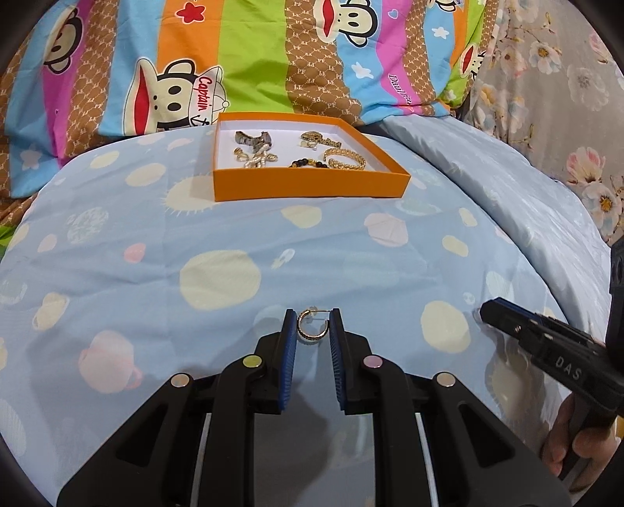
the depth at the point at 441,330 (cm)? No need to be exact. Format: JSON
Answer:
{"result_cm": 15}
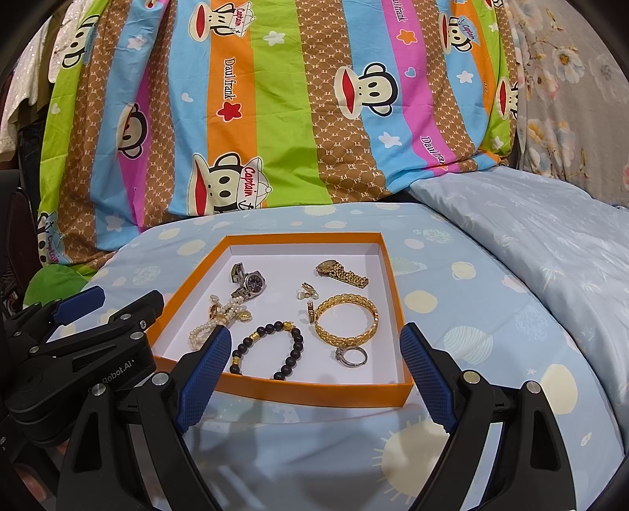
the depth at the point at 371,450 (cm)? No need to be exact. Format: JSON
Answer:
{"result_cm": 11}
